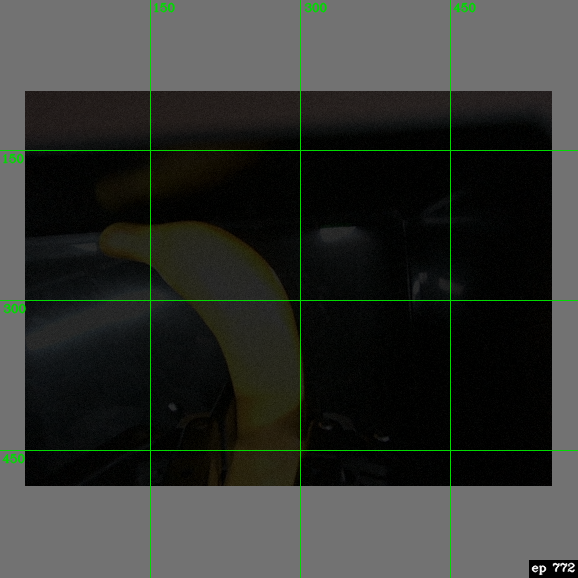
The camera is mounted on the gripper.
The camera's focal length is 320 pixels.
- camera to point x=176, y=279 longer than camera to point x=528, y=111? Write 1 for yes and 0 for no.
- 1
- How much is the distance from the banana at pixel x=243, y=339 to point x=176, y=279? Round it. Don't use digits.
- Four centimetres.
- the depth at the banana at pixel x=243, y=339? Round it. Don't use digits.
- Thirteen centimetres.
